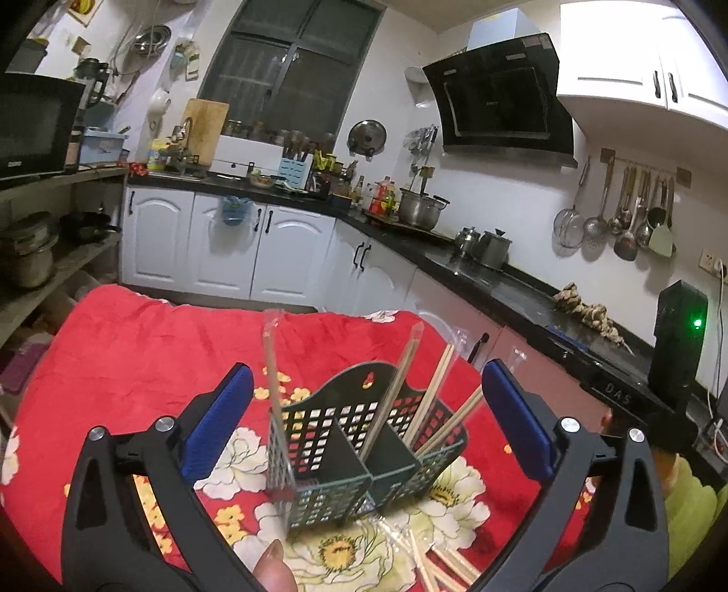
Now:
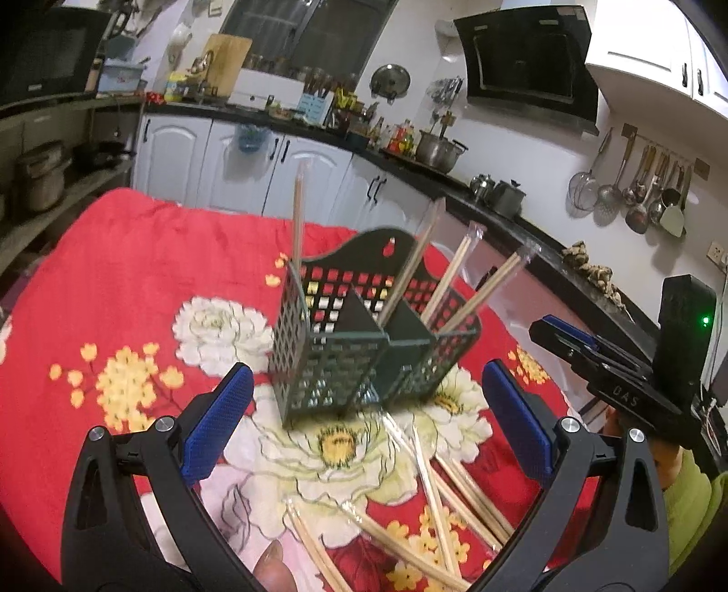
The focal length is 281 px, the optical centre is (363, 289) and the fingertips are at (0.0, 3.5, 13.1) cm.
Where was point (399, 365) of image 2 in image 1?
[389, 484]
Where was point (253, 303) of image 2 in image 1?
[245, 421]
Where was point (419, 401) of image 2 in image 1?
[414, 498]
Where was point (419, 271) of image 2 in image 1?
[402, 391]
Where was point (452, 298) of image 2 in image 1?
[438, 409]
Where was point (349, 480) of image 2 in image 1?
[351, 581]
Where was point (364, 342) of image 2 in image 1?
[349, 483]
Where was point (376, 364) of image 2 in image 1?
[365, 489]
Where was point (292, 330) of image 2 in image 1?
[283, 467]
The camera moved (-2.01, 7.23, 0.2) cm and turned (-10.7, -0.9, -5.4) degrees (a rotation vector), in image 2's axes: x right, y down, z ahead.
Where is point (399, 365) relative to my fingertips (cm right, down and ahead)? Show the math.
Same point in image 1: (389, 484)
Lens distortion: too large to triangulate
Depth ~ 24.1 cm
Right of the camera ~ 3.2 cm
Down from the camera ~ 6.7 cm
From the fingertips = (right, down, depth) - fingertips = (3.2, 6.7, 24.1) - (0.0, 3.5, 13.1) = (3.2, 3.2, 11.0) cm
Between the fingers? no
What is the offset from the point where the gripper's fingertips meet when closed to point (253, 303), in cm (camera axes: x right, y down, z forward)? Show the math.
Same point in image 1: (245, 421)
Lens distortion: too large to triangulate
Depth ~ 32.0 cm
Right of the camera ~ -13.3 cm
Down from the camera ~ 1.6 cm
From the fingertips = (right, down, depth) - fingertips = (-13.3, 1.6, 32.0) - (0.0, 3.5, 13.1) = (-13.3, -1.9, 18.9) cm
Between the fingers? no
